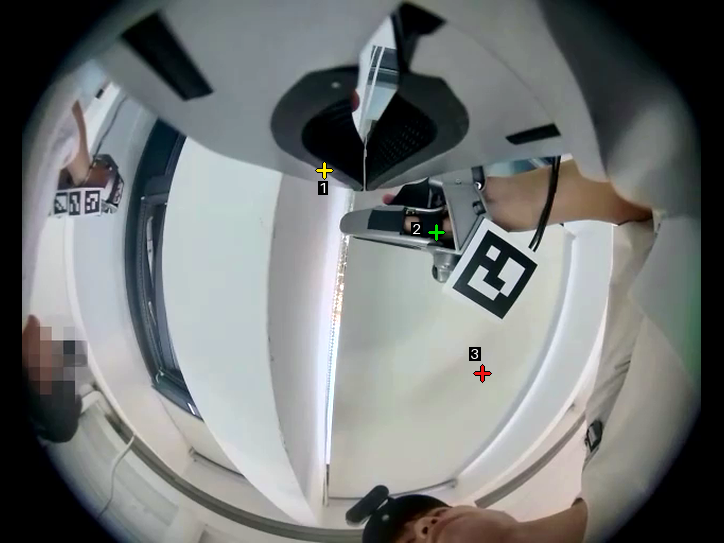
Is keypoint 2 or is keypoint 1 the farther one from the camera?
Keypoint 2
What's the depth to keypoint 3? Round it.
13 inches
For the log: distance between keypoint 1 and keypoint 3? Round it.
21 inches
